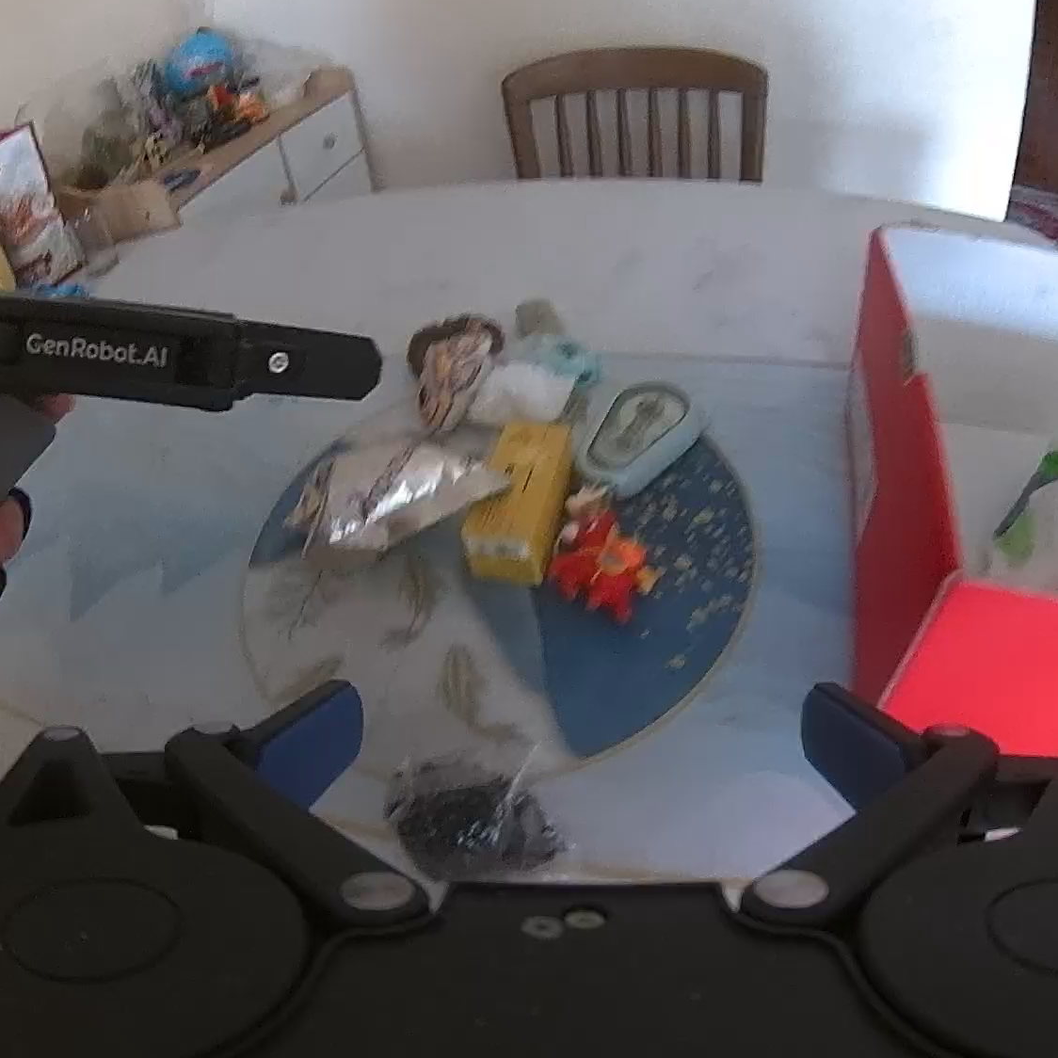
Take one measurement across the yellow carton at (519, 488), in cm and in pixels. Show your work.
Real size ~ 7.4 cm
Edge pixels: (497, 580), (536, 424)
Size in the image = sqrt((536 - 497)**2 + (580 - 424)**2) = 161 px
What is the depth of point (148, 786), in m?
0.074
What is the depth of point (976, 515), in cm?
30.2
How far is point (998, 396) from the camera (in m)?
0.325
